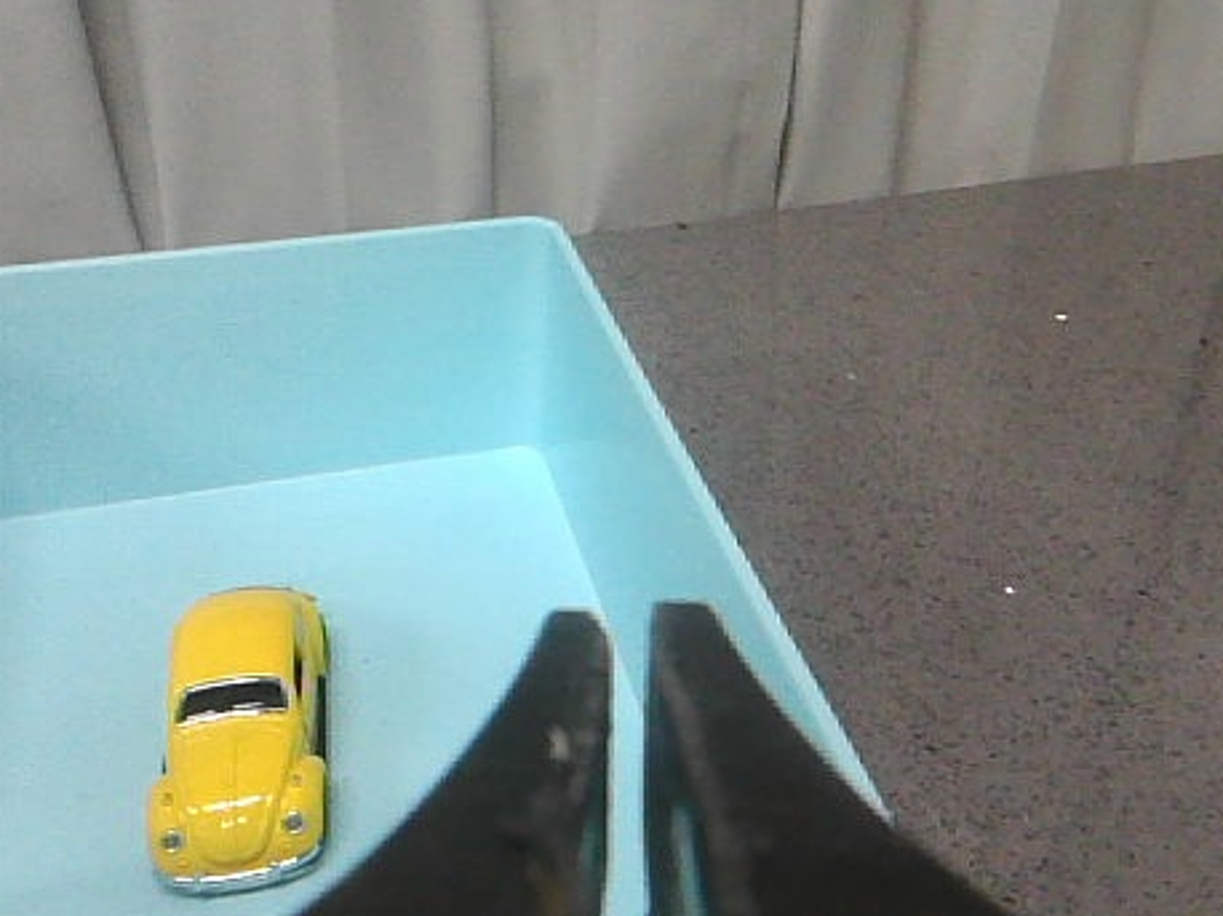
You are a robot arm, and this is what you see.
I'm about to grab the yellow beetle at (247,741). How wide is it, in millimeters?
43 millimeters, roughly.
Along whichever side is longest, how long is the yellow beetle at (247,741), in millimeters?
It comes to about 85 millimeters.
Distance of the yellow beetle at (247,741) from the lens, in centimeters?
The camera is 36.6 centimeters from the yellow beetle at (247,741).
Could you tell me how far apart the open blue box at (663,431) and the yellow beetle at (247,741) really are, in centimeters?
Roughly 14.4 centimeters.
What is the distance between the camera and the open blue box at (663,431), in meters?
I'd say 0.372 meters.
